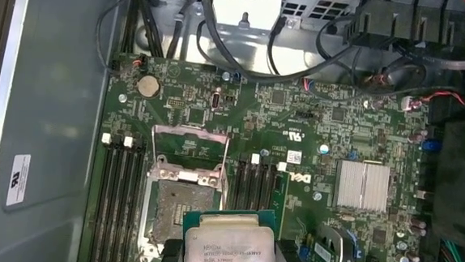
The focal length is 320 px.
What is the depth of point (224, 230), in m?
0.155
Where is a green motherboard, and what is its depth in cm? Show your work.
Location: (304, 149)
Opposite edges: (93, 168), (416, 199)
Span in the image = sqrt((416 - 93)^2 + (199 - 168)^2) = 324 px
Actual span: about 30.2 cm
Distance = focal length * actual span / span in the image = 320 * 30.2 / 324 = 29.8 cm
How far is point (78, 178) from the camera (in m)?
0.281
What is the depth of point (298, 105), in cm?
30.4
